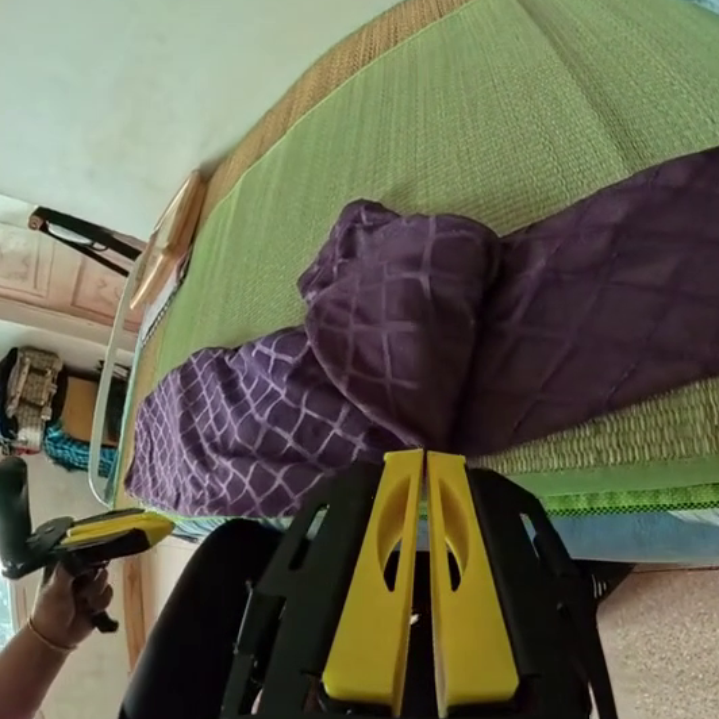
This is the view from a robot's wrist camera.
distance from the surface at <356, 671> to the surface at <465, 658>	2.0 centimetres
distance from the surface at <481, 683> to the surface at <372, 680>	1.9 centimetres
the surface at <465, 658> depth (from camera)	5.1 centimetres
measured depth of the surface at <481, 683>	4.6 centimetres
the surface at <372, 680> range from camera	4.9 centimetres
